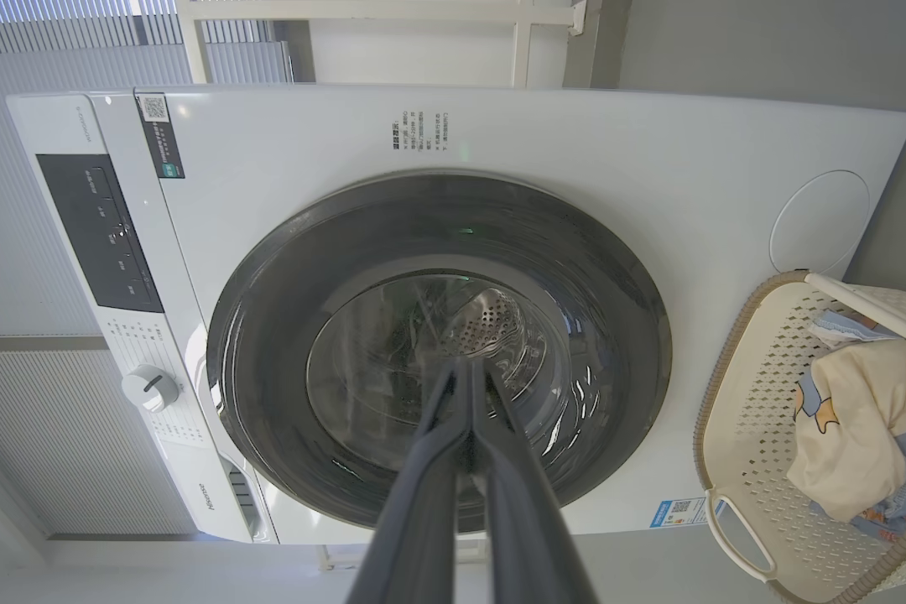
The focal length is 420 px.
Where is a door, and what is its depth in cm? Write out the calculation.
Pixel: (273, 293)
Edge pixels: (208, 372), (667, 318)
Span in the image = √((667 - 208)² + (372 - 318)²) = 462 px
Real span ≈ 42.5 cm
Depth = focal length · real span / span in the image = 420 · 42.5 / 462 = 38.6 cm
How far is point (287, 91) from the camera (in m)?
0.308
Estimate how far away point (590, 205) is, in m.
0.358
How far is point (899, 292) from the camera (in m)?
0.332
